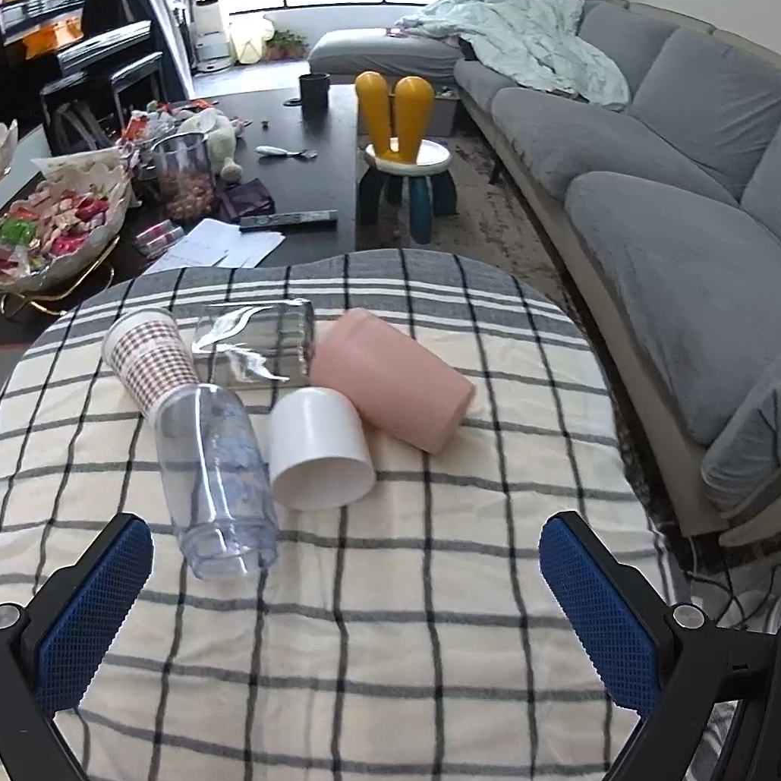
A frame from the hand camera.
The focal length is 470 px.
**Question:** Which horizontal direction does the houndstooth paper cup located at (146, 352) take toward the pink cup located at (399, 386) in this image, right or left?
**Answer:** right

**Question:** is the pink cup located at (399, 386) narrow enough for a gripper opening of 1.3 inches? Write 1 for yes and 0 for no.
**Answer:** 0

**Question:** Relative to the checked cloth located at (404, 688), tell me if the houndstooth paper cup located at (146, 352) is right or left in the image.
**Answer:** left

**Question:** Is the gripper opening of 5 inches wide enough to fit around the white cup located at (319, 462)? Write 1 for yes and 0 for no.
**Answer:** 1

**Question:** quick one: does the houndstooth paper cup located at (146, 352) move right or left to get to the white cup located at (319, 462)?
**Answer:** right

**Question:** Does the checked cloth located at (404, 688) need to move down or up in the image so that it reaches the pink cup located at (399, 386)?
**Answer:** up

